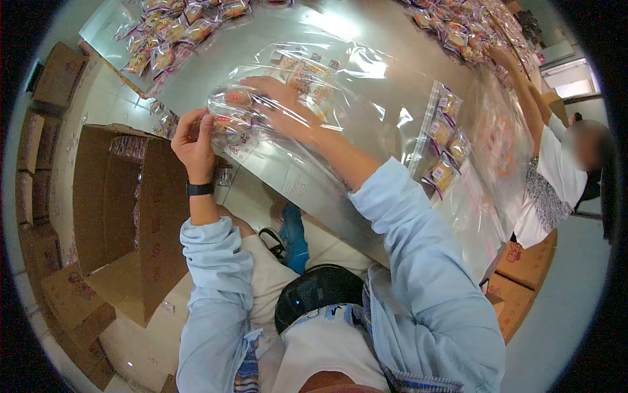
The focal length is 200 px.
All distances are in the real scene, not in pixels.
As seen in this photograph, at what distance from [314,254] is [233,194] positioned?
644 mm

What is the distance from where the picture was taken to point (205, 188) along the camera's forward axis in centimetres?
32.0

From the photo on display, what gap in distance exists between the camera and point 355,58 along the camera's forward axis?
362 millimetres

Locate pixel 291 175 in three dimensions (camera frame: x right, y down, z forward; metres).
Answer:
(-0.033, -0.036, 0.371)

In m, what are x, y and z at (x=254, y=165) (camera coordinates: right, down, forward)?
(-0.103, -0.054, 0.359)

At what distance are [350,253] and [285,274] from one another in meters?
0.162

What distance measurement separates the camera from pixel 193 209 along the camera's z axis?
1.056 feet

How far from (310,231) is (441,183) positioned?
32.8 centimetres

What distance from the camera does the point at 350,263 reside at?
444mm

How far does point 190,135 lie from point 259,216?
76.0 centimetres

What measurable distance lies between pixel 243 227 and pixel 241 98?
0.969 feet

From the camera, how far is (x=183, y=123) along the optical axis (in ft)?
0.861

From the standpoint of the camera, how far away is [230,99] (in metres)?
0.285

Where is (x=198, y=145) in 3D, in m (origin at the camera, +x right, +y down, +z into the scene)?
(-0.178, -0.078, 0.280)

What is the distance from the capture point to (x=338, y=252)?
441 millimetres

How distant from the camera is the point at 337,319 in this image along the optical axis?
0.278 m

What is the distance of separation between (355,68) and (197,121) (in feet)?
1.083

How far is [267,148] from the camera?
35.7 centimetres
